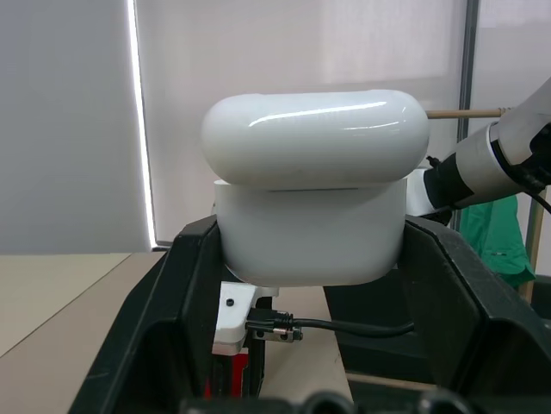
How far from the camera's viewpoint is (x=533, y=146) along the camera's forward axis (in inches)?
9.95

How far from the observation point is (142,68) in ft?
3.48

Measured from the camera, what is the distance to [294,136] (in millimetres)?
70

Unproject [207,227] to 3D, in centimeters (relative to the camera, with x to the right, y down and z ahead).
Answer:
(-1.8, 0.5, 8.8)

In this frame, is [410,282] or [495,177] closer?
[410,282]

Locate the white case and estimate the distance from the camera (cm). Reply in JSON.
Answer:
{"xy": [312, 228], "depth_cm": 8.7}

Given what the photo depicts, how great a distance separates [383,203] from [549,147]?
0.24 metres

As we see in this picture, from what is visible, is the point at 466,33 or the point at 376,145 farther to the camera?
the point at 466,33

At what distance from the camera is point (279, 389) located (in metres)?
0.29

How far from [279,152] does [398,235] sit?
0.04 metres

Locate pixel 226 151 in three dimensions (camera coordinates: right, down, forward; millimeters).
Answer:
(-10, -12, 72)

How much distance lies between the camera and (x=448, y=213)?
0.33 metres

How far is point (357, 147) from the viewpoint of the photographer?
0.07 metres

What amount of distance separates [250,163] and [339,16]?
1.07 meters

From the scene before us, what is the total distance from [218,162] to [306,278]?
39mm

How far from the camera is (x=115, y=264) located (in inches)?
24.69

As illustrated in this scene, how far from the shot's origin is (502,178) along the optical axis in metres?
0.28

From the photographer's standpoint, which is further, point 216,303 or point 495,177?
point 495,177
